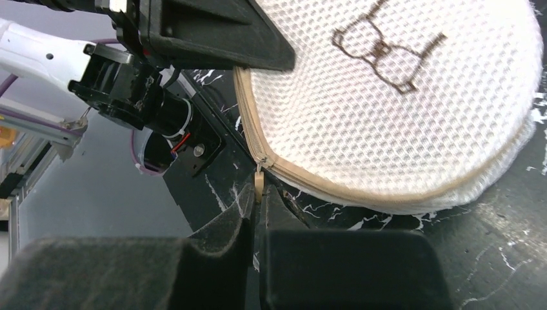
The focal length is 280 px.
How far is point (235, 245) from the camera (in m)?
0.069
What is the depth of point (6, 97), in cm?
54.2
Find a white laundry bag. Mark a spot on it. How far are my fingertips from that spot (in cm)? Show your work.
Where the fingertips would meet: at (259, 191), depth ≈ 14.9 cm
White laundry bag: at (390, 127), depth ≈ 13.2 cm
Forward = object depth - fingertip depth = 13.2 - 14.9 = -1.7 cm
Right of the fingertips ≈ 6.3 cm
Down from the fingertips ≈ -3.2 cm
Straight-line distance = √(forward² + right² + down²) = √((-1.7)² + 6.3² + (-3.2)²) = 7.3 cm
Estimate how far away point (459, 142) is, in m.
0.127
